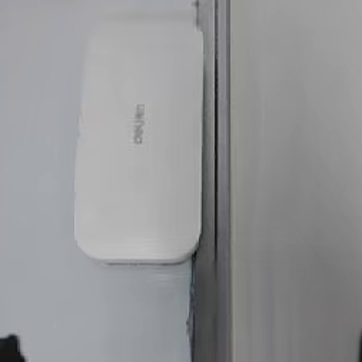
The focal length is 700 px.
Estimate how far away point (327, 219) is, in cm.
34.9
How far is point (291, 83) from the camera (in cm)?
37.9
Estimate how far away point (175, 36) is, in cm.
38.0
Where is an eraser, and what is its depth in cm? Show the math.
Position in the image: (142, 148)
Edges: (78, 140), (202, 142)
Size in pixels = √((202 - 78)² + (142 - 140)²) = 124 px
Real size ≈ 6.4 cm
Distance from the camera = focal length × real size / size in pixels = 700 × 6.4 / 124 = 36.1 cm
